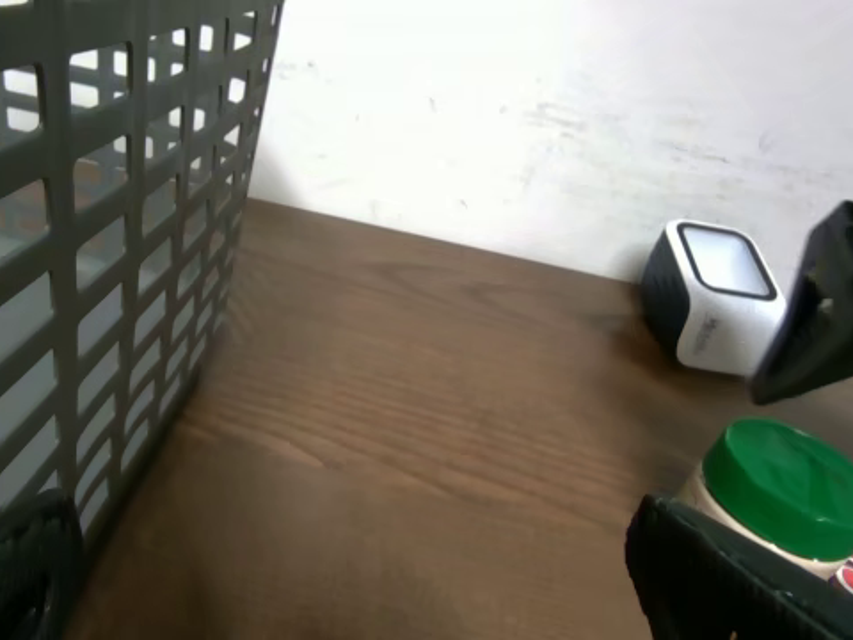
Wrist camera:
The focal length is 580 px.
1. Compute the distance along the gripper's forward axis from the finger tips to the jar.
122 mm or so.
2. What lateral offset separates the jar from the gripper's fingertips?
Something like 186 mm right.
